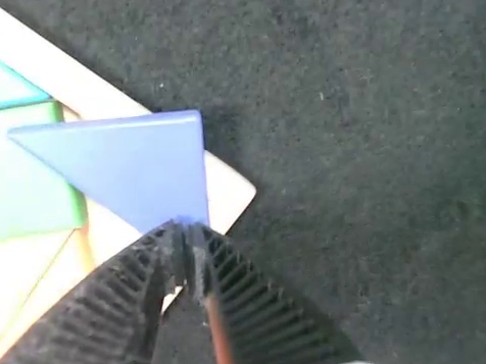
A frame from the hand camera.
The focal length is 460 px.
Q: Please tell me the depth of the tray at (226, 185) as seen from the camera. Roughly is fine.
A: That's 13 centimetres.
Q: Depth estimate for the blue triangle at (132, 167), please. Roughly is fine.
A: It's 13 centimetres away.
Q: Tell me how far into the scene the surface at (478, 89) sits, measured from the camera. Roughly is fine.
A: It's 13 centimetres away.
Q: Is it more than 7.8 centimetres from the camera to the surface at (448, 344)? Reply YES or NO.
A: YES.
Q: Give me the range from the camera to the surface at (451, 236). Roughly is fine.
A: The camera is 15 centimetres from the surface at (451, 236).
